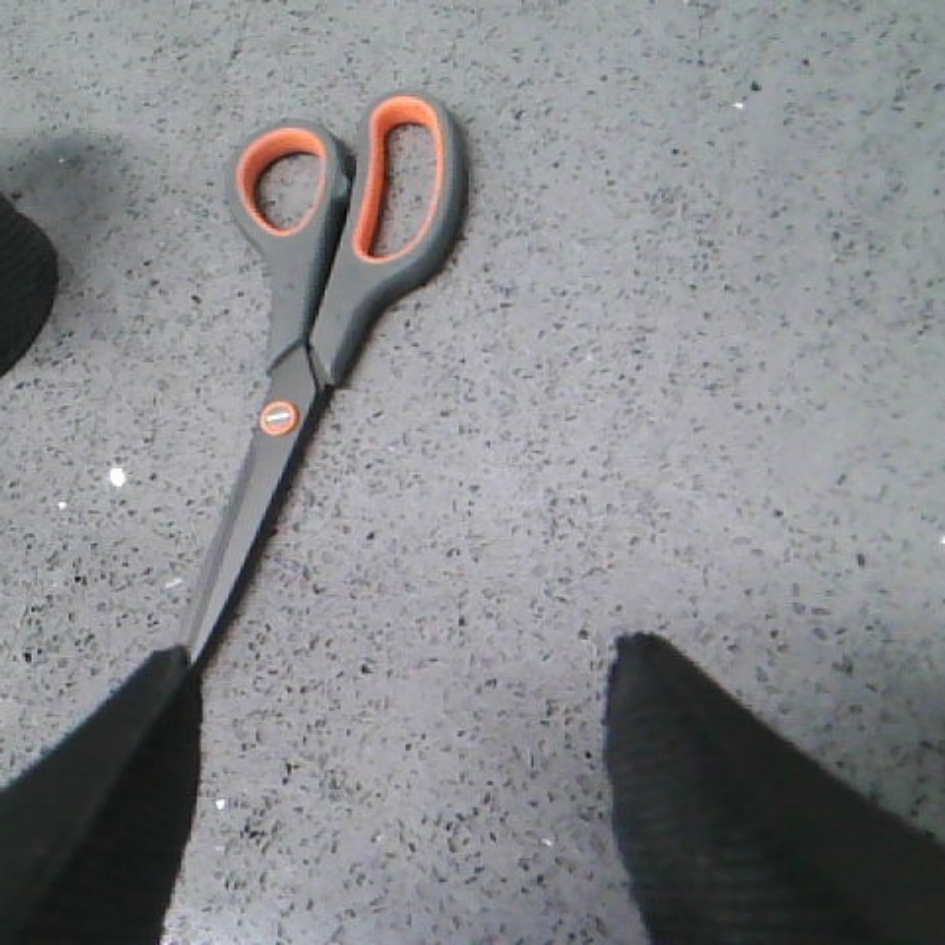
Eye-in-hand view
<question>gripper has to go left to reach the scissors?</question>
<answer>yes</answer>
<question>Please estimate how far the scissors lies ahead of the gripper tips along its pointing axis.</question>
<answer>That'd be 7.3 inches.</answer>
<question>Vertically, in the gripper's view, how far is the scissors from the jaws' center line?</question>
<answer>Target offset 0.7 inches up.</answer>
